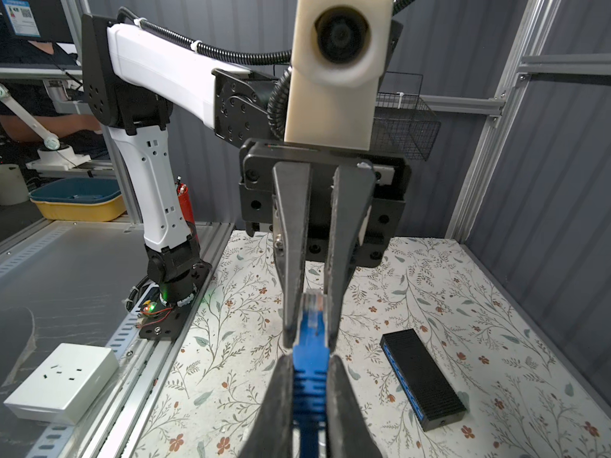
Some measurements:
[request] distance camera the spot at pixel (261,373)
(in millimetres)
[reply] 443 millimetres
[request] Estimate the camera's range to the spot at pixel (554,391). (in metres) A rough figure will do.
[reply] 0.43 metres
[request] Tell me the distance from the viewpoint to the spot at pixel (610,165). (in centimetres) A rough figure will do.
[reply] 44 centimetres
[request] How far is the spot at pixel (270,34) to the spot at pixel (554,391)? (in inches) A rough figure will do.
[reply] 34 inches
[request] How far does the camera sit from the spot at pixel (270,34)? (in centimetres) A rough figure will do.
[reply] 60 centimetres
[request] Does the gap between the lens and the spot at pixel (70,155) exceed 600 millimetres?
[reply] Yes
